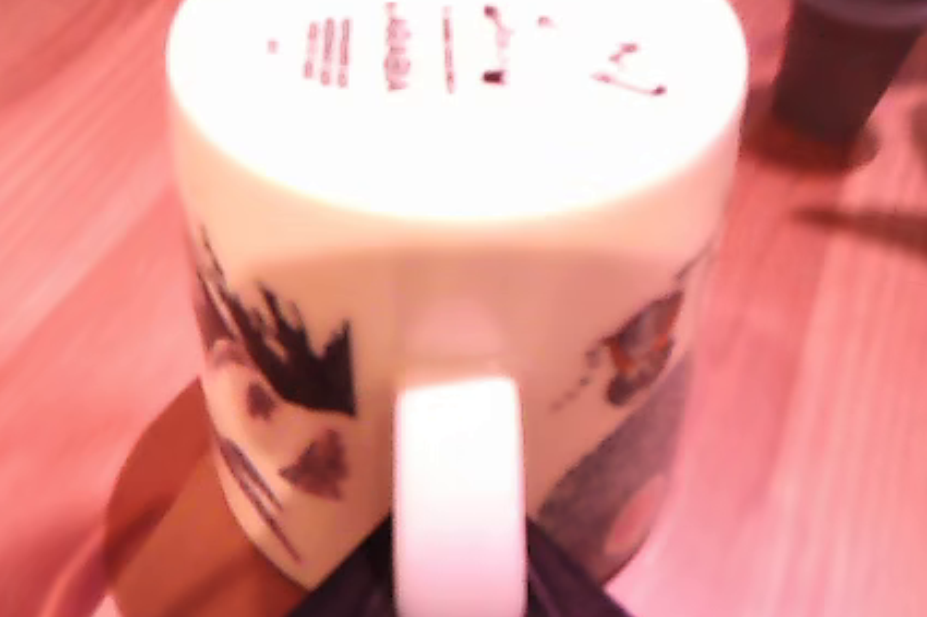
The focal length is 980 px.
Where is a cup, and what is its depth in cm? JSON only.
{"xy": [456, 107], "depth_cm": 11.4}
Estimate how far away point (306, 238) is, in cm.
10.7
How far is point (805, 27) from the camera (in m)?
0.23
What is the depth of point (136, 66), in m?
0.26
